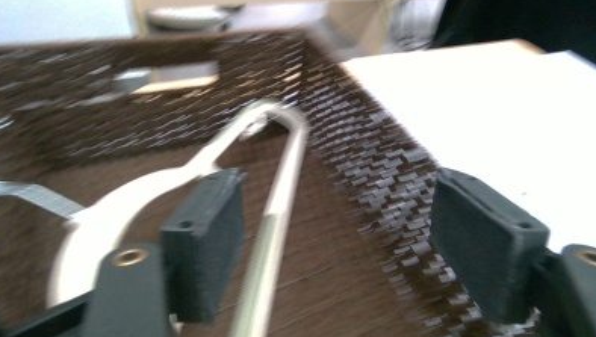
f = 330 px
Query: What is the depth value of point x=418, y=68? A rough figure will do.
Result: 57 cm
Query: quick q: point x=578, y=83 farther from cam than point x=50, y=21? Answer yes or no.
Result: no
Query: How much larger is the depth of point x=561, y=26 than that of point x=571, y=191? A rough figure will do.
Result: 68 cm
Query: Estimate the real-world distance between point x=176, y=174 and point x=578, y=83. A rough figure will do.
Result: 68 cm
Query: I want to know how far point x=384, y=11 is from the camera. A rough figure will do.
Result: 165 cm
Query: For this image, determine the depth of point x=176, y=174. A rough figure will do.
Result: 24 cm
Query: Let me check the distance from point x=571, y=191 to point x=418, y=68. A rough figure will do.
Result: 30 cm
